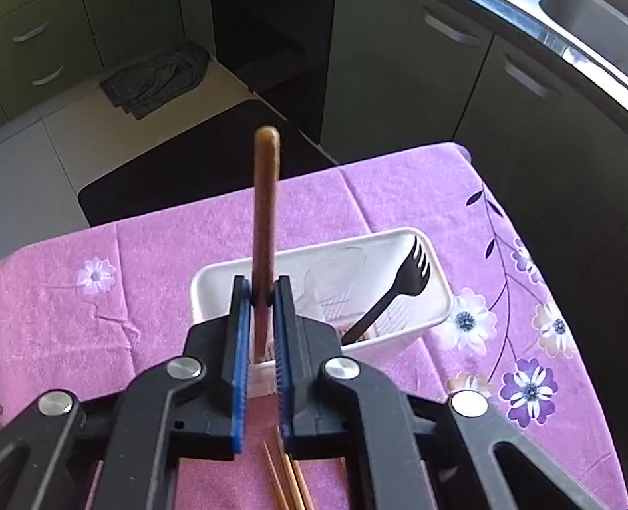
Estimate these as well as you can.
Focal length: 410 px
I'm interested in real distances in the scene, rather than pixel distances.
The distance of pixel (441, 280) from pixel (332, 304) is about 7.2 cm.
A straight line from pixel (220, 90) to pixel (42, 298) would be 137.7 cm long.
By my estimate, pixel (220, 90) is 153.1 cm from the camera.
Pixel (379, 270) has a depth from the camera of 26.2 cm.
The distance from the camera to pixel (42, 298) is 36.1 cm.
Pixel (589, 270) is at a depth of 72.3 cm.
